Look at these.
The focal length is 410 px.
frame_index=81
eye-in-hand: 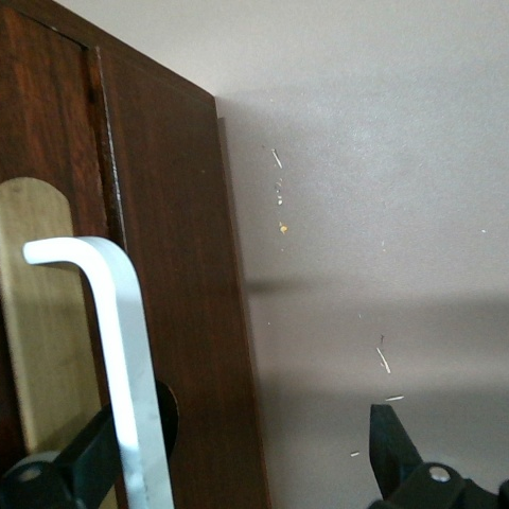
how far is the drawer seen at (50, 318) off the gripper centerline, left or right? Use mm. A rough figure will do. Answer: left 63 millimeters
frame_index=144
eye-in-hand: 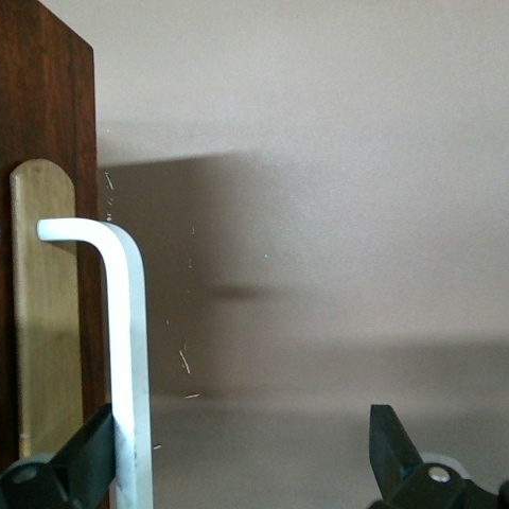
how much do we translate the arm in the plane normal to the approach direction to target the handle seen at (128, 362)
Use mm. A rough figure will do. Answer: left 38 millimeters, up 31 millimeters
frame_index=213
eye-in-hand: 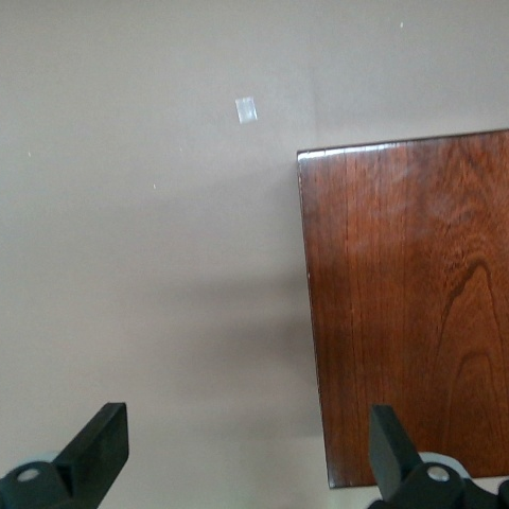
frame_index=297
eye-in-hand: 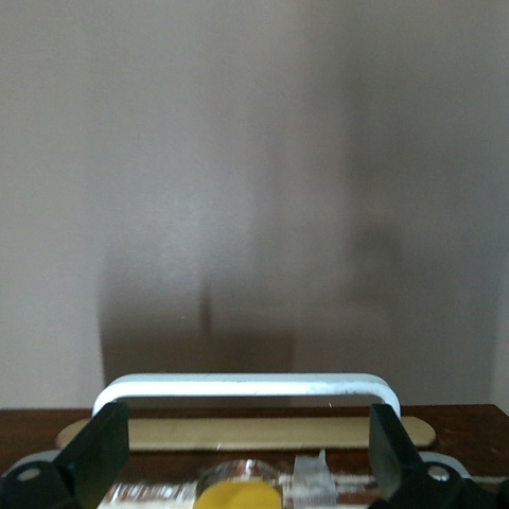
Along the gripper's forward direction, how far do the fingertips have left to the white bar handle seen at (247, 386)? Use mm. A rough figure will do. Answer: 58 millimeters
